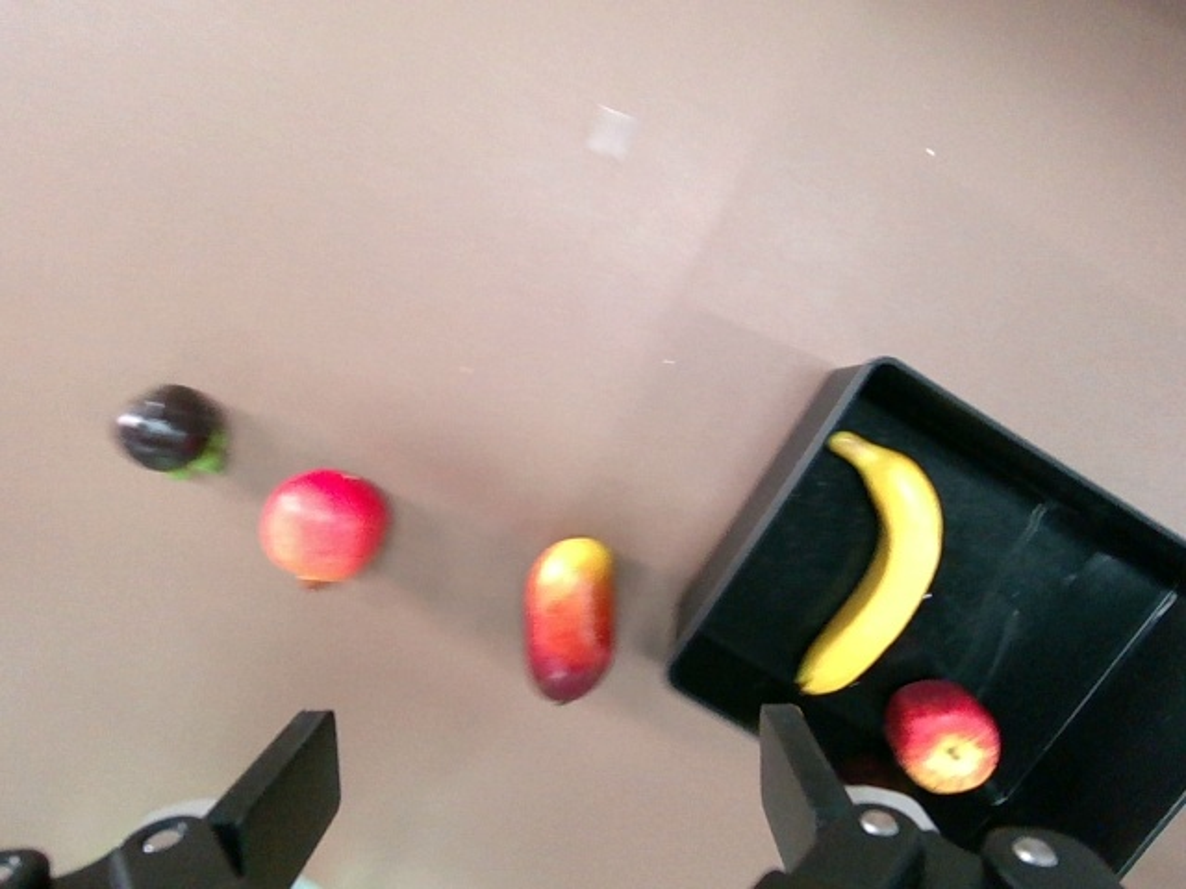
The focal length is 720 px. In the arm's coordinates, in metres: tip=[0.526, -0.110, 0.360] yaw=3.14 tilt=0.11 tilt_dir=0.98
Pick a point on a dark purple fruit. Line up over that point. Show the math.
Dark purple fruit: at (173, 428)
Where the gripper would land: (614, 448)
Offset right in the image ≈ -0.301 m
Offset up in the image ≈ 0.027 m
Image right, in the arm's axes = (cos(yaw), sin(yaw)) = (cos(3.14), sin(3.14)) = (-1.000, 0.002)
Image up, in the arm's axes = (-sin(yaw), cos(yaw)) = (-0.002, -1.000)
Move = offset right × image right + offset up × image up = -0.301 × (-1.000, 0.002) + 0.027 × (-0.002, -1.000) = (0.301, -0.028) m
New position = tip + move = (0.526, -0.110) + (0.301, -0.028) = (0.827, -0.138) m
Distance to move = √(0.301² + (-0.028)²) = 0.302 m
Lined up before moving (within 0.02 m)? 0.302 ≥ 0.02, so no
